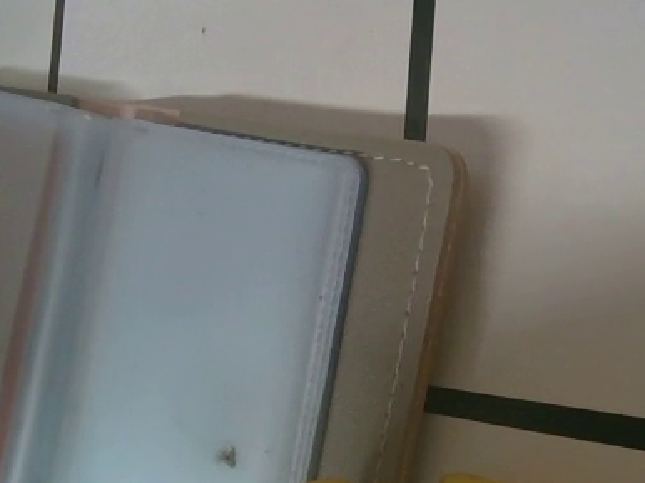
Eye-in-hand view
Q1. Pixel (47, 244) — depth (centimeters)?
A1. Approx. 13.9 centimetres

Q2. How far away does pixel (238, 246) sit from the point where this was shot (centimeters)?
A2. Approx. 10.8 centimetres

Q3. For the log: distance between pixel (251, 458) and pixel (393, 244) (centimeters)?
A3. Approx. 4.1 centimetres

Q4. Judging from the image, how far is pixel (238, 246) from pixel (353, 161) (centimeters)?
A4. Approx. 2.5 centimetres

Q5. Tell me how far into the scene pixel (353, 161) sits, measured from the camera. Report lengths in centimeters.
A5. Approx. 9.5 centimetres

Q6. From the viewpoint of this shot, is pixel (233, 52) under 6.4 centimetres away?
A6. No

